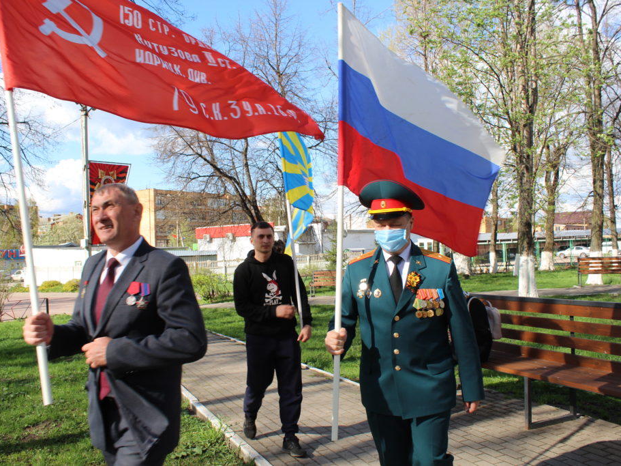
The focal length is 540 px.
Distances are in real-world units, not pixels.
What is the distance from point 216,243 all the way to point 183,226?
32693 mm

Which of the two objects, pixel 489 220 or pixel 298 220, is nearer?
pixel 298 220

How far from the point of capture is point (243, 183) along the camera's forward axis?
23693 mm

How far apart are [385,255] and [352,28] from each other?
1.63 m

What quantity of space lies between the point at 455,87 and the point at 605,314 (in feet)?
37.1

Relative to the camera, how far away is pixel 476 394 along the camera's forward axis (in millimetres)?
2957

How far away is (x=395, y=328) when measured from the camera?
3.09m

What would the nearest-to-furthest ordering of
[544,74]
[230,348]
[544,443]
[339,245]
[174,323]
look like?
1. [174,323]
2. [339,245]
3. [544,443]
4. [230,348]
5. [544,74]

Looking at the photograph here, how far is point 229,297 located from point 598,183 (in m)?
16.3

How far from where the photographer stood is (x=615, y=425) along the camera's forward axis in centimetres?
512

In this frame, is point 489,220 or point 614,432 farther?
point 489,220

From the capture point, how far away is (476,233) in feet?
14.0

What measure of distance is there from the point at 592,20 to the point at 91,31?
22417 mm

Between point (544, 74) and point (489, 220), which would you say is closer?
point (544, 74)

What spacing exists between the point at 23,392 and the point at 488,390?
5996 millimetres

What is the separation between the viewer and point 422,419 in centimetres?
301

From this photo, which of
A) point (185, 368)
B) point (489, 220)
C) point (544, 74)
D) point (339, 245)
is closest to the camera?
point (339, 245)

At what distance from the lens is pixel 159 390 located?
2542 mm

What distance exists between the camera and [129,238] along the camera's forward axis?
8.80 feet

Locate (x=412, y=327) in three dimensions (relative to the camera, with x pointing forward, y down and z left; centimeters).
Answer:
(306, 54, -58)

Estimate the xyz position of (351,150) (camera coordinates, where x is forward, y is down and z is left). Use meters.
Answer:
(3.69, -0.57, -0.28)

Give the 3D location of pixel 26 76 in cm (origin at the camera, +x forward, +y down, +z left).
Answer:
(328, -95, 172)

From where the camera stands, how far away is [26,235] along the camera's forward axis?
8.67ft
